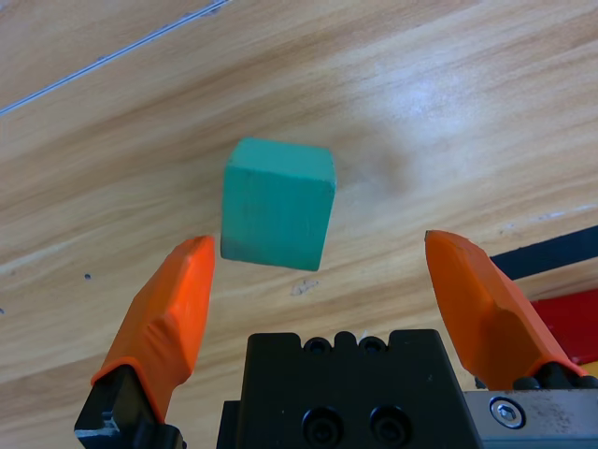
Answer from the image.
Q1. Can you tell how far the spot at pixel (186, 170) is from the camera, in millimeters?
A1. 174 millimeters

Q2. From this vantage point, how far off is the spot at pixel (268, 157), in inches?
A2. 5.5 inches

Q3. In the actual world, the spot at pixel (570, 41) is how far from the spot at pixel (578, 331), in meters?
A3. 0.135 meters

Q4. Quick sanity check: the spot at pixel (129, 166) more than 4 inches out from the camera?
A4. Yes

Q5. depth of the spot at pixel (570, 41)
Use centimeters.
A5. 14.3 centimeters

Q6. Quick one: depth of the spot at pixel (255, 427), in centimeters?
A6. 6.1 centimeters

